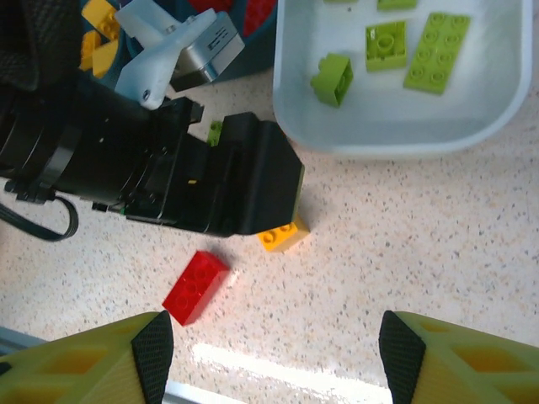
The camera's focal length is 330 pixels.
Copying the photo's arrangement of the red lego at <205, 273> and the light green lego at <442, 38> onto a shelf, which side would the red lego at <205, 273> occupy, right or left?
left
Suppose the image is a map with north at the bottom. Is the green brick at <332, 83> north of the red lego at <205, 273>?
no
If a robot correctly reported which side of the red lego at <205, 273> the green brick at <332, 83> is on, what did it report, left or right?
right
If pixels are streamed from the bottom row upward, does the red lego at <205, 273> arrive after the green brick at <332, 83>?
no
